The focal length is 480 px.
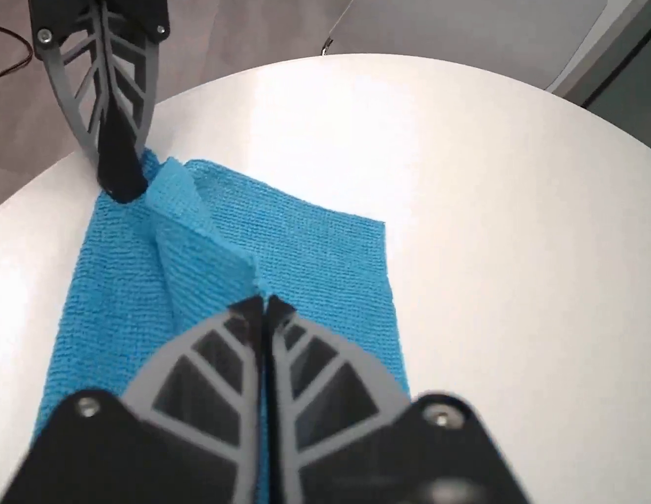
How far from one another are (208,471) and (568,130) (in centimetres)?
45.9

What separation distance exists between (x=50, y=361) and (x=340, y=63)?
272 mm

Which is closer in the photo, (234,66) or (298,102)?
(298,102)

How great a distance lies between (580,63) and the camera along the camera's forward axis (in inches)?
41.19

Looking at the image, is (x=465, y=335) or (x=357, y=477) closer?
(x=357, y=477)

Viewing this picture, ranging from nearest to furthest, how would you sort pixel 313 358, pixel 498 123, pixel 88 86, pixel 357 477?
pixel 357 477
pixel 313 358
pixel 88 86
pixel 498 123

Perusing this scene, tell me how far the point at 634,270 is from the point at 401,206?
0.196 m

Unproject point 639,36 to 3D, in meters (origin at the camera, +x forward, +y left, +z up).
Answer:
(0.955, -0.687, 0.444)

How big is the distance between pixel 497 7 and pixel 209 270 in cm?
89.2

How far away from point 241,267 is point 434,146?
19.6 cm

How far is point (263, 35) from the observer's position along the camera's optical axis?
1779 mm

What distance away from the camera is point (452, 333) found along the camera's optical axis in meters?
0.230

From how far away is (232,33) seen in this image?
66.77 inches

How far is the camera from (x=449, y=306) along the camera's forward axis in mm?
240

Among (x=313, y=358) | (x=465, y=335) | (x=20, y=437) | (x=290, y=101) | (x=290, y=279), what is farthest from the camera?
(x=290, y=101)

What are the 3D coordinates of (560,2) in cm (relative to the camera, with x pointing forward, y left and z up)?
(83.6, -44.8, 45.3)

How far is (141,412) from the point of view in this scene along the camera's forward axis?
0.076 meters

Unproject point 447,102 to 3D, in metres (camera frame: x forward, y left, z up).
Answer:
(0.364, -0.096, 0.113)

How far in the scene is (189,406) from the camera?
0.084 metres

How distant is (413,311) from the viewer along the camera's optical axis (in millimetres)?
228

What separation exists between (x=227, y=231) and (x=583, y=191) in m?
0.300

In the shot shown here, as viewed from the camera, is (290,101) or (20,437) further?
(290,101)

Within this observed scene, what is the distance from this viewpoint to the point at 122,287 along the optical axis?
16.5 centimetres
